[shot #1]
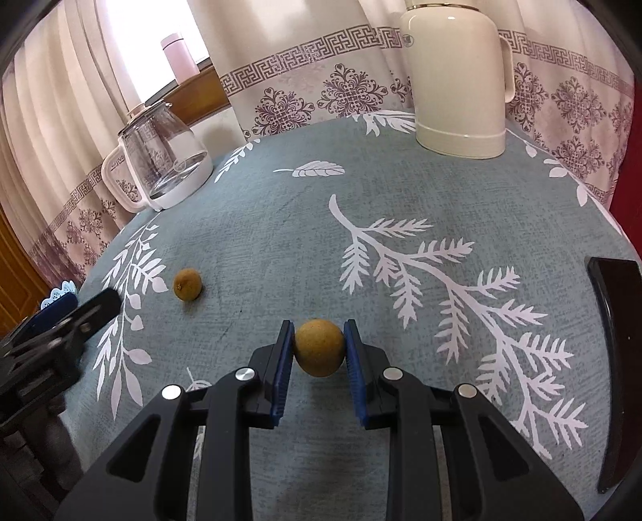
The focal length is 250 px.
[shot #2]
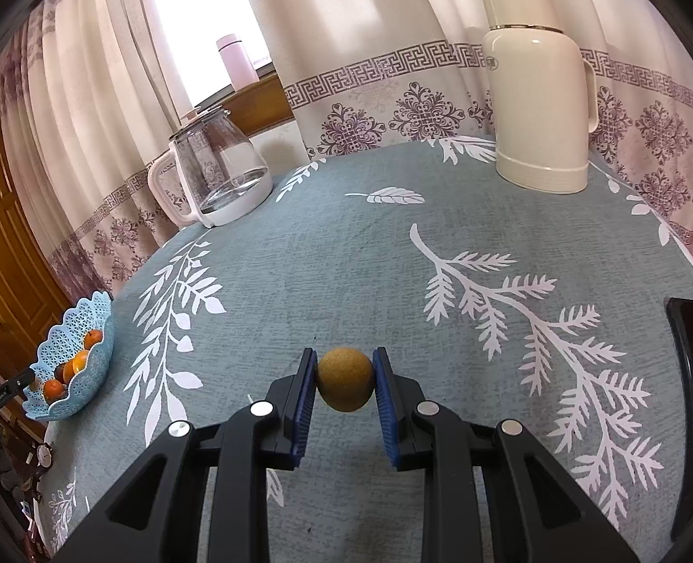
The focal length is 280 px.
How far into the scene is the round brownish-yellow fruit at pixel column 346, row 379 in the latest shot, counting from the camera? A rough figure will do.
4 in.
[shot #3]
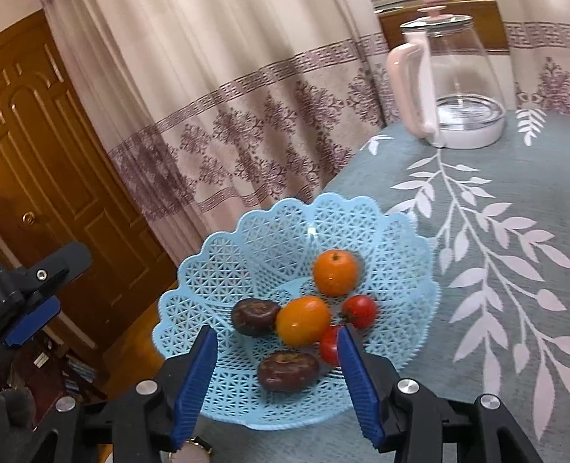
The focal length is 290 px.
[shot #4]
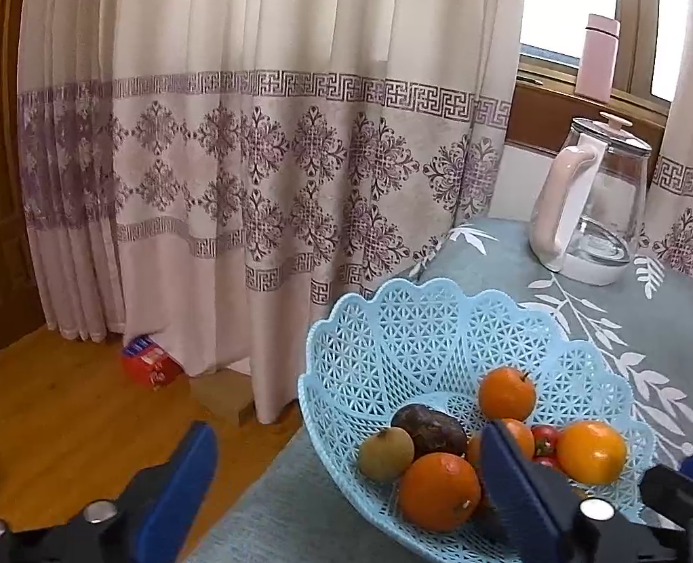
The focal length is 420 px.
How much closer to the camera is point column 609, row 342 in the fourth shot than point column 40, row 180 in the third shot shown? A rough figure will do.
31 in.
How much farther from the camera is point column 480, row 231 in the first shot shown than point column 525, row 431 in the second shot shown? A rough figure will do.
4 in.
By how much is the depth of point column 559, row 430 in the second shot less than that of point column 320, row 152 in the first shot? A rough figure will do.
9 in.
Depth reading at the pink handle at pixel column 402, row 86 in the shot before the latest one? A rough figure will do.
12 in.
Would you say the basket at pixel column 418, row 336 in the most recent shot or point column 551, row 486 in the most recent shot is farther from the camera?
The basket at pixel column 418, row 336 in the most recent shot.
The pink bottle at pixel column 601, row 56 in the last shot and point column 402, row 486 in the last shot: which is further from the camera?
The pink bottle at pixel column 601, row 56 in the last shot.
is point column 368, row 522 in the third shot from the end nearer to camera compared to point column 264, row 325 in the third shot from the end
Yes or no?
Yes.
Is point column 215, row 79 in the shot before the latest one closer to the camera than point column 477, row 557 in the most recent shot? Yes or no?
No.
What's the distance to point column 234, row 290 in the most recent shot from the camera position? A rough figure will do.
42 in.
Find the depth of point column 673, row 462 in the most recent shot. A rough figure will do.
9 in.
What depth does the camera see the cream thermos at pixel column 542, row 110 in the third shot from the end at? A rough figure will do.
7 in.
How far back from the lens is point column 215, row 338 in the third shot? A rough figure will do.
4 in.
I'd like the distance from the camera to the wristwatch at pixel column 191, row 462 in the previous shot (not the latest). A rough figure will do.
6 in.
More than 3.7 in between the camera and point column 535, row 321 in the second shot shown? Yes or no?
Yes.
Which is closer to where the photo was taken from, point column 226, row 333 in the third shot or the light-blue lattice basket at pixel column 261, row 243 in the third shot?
Point column 226, row 333 in the third shot.
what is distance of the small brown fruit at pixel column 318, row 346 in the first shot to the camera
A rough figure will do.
4 in.
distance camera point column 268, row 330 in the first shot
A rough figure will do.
6 in.
